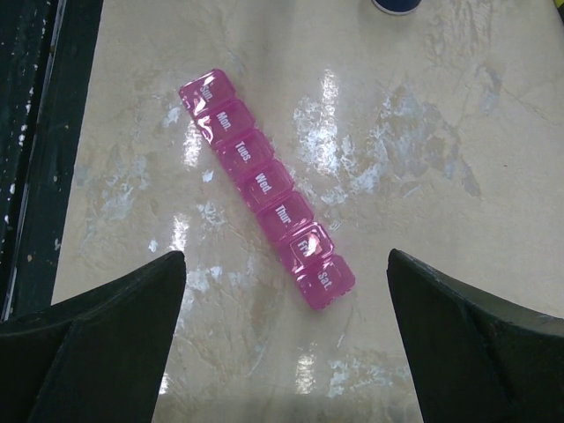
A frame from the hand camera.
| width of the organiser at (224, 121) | 4 cm |
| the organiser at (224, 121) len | 20 cm |
